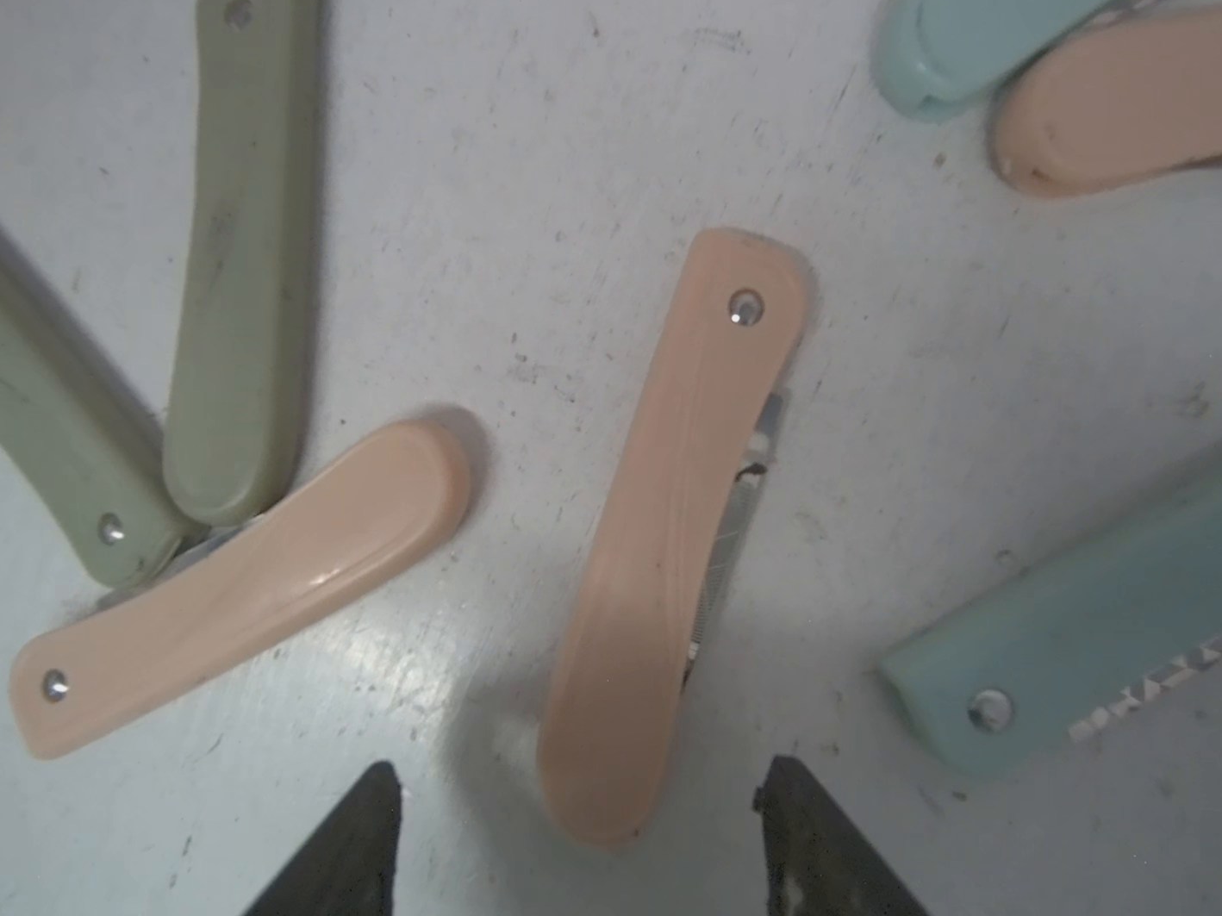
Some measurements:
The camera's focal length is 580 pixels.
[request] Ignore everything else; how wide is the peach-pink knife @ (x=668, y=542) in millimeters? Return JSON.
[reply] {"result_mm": 25}
